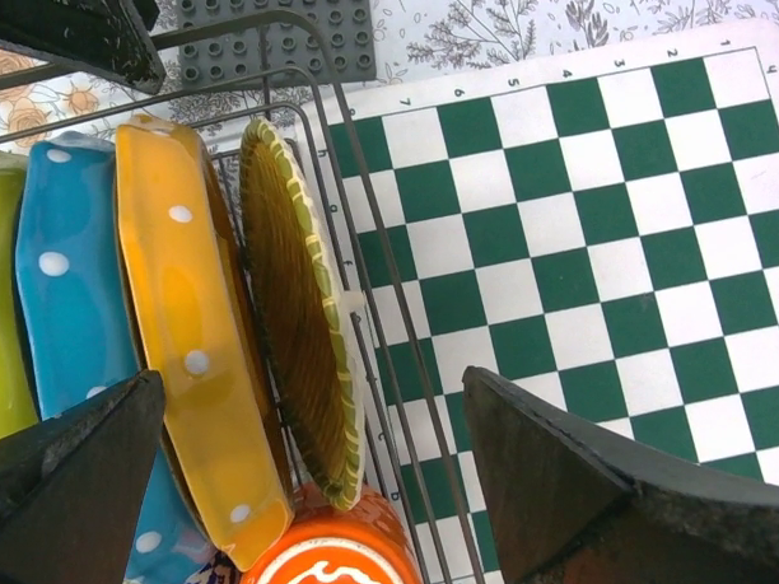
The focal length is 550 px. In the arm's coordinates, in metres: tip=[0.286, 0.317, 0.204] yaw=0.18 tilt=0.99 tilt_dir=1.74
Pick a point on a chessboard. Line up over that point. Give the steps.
Chessboard: at (600, 185)
Spot straight below the gripper: (311, 376)
Offset right in the picture ~ 0.190 m
Offset up in the picture ~ 0.122 m
Picture right, in the arm's axes = (cos(yaw), sin(yaw)) = (cos(0.18), sin(0.18)) = (0.984, 0.179)
Picture up, in the arm's axes = (-sin(yaw), cos(yaw)) = (-0.179, 0.984)
Move = offset right * picture right + offset up * picture up = 0.190 * (0.984, 0.179) + 0.122 * (-0.179, 0.984) = (0.165, 0.154) m
New position = tip + move = (0.286, 0.317) + (0.165, 0.154) = (0.451, 0.471) m
Distance to move = sqrt(0.165**2 + 0.154**2) = 0.226 m
Lined up to begin with (within 0.02 m)? 0.226 >= 0.02, so no
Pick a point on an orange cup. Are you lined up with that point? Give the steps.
Orange cup: at (337, 565)
Spot straight below the gripper: (311, 376)
Offset right in the picture ~ 0.010 m
Offset up in the picture ~ -0.079 m
Picture right, in the arm's axes = (cos(yaw), sin(yaw)) = (cos(0.18), sin(0.18)) = (0.984, 0.179)
Picture up, in the arm's axes = (-sin(yaw), cos(yaw)) = (-0.179, 0.984)
Move = offset right * picture right + offset up * picture up = 0.010 * (0.984, 0.179) + (-0.079) * (-0.179, 0.984) = (0.024, -0.076) m
New position = tip + move = (0.286, 0.317) + (0.024, -0.076) = (0.310, 0.241) m
Distance to move = sqrt(0.024**2 + (-0.076)**2) = 0.080 m
Lined up (within 0.02 m)? 0.080 >= 0.02, so no
